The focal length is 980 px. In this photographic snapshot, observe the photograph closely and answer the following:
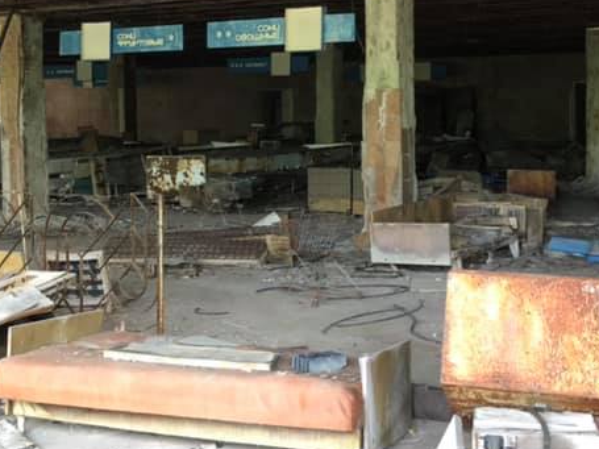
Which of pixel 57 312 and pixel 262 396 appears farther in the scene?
pixel 57 312

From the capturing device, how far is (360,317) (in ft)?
34.6

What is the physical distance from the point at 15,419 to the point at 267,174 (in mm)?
16066

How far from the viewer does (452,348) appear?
19.9 feet

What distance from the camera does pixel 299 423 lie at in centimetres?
633

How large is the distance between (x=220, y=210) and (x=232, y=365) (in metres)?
13.8

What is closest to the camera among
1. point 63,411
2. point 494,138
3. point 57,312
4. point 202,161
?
point 63,411

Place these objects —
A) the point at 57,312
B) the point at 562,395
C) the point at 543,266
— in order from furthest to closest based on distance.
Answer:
the point at 543,266 → the point at 57,312 → the point at 562,395

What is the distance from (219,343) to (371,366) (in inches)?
63.5

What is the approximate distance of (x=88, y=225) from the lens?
49.8 feet

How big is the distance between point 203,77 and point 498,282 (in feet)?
101

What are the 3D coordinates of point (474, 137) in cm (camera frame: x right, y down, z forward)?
(583, -290, 3227)

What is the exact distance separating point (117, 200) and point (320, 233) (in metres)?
6.32

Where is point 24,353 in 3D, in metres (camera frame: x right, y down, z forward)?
(-2.06, 0.96, 7.43)

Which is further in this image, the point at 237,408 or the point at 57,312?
the point at 57,312

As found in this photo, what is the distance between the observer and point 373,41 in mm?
15061

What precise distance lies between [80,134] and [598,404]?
23319 millimetres

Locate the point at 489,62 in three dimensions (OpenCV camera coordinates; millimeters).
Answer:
(6466, -5521, 32897)

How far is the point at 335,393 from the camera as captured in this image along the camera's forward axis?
245 inches

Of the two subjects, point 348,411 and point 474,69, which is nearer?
point 348,411

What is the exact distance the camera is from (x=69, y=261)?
11.5m

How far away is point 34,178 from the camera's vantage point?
1840 centimetres

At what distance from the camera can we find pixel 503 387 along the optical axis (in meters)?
5.92
